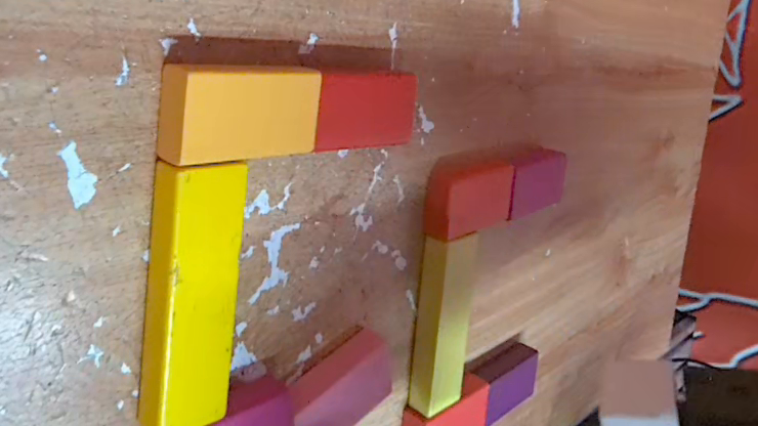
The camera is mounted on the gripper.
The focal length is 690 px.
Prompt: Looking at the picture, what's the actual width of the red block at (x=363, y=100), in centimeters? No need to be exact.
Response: 3 cm

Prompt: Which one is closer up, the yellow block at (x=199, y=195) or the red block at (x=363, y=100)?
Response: the yellow block

